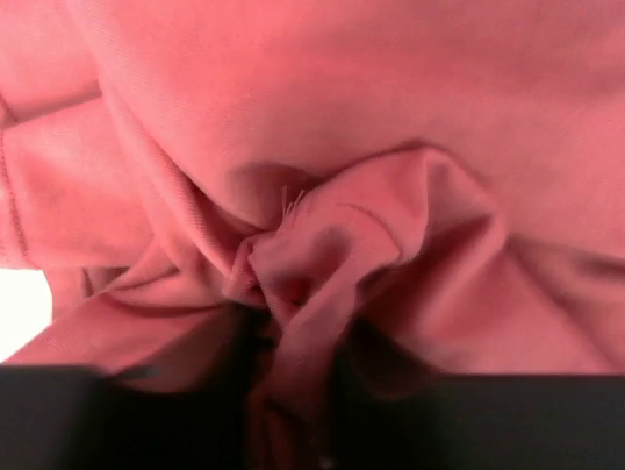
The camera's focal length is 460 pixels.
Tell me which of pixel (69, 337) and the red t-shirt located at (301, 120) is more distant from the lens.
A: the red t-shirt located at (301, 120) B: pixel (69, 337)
B

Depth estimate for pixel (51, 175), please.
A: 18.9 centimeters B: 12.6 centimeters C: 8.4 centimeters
B

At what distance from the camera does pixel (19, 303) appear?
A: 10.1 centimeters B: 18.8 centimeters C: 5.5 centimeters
B

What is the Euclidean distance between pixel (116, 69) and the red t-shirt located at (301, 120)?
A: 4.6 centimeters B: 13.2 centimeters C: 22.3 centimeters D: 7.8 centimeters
A

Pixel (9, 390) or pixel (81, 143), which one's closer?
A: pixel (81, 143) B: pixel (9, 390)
B

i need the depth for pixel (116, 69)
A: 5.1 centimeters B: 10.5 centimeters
B

